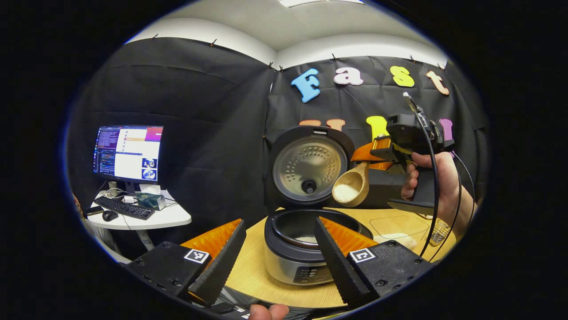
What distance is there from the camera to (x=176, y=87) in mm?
554

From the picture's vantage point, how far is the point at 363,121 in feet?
2.391

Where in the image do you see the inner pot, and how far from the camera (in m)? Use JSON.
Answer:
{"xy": [301, 231], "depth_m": 0.353}

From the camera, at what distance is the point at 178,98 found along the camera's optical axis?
58.8cm

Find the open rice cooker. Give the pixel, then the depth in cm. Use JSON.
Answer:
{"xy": [301, 249], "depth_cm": 18.5}

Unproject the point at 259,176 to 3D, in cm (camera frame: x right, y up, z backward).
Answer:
(-17.2, -12.7, -102.6)

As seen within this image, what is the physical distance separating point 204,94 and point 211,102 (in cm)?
7.6

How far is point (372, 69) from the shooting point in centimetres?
67.3

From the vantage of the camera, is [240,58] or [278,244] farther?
[240,58]

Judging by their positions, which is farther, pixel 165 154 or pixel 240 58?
pixel 240 58

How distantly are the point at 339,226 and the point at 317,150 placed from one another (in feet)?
0.750

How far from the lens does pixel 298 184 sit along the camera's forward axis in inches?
13.87

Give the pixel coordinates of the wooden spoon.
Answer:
(351, 185)

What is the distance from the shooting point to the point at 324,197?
0.365m

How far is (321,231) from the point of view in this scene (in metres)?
0.115

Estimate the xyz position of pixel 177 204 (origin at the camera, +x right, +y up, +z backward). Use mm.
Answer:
(-523, -242, -533)

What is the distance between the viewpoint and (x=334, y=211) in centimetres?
34.1

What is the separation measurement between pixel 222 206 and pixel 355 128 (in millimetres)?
1035

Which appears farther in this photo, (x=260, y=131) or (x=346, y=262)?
(x=260, y=131)

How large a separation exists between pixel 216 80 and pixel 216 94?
0.125 m
